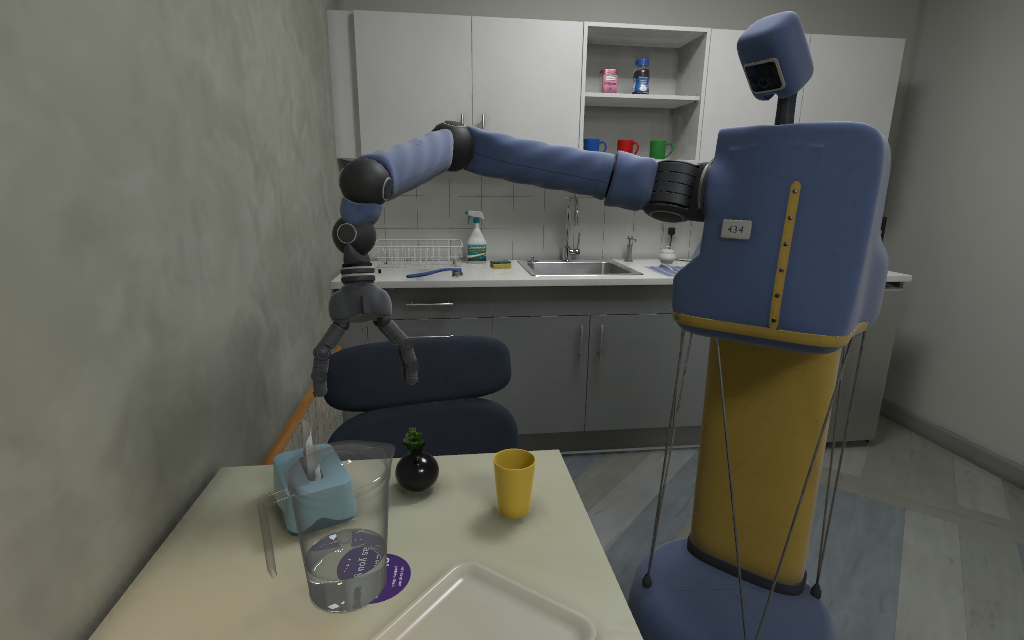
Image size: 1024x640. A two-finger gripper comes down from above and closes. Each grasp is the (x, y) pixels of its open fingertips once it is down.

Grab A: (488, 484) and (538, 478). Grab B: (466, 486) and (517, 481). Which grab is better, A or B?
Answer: A

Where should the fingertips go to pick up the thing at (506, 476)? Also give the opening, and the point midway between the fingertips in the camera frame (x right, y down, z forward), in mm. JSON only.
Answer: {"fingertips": [[488, 482], [537, 485]], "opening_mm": 83, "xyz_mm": [2, 279, 902]}

